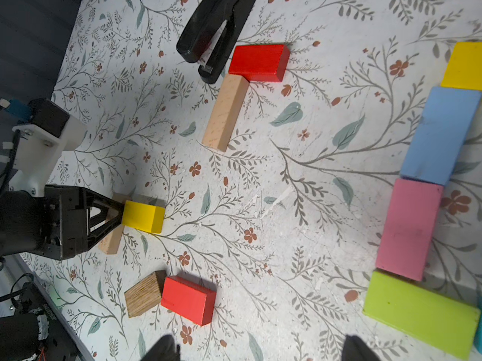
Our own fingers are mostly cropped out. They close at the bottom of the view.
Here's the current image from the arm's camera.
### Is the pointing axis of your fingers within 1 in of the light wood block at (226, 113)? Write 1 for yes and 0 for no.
0

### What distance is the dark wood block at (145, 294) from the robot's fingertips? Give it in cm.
23.6 cm.

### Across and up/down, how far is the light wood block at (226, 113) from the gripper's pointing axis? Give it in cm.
Left 3.9 cm / up 4.8 cm.

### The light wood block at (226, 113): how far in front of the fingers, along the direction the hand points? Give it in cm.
21.5 cm.

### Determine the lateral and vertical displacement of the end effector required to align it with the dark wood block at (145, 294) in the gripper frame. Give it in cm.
Left 13.1 cm / down 12.4 cm.

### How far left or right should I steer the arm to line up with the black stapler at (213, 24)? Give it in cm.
Left 5.2 cm.

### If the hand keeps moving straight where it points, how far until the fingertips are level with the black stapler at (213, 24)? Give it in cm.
25.2 cm.

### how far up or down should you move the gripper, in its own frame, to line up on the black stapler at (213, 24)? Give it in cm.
Up 12.6 cm.

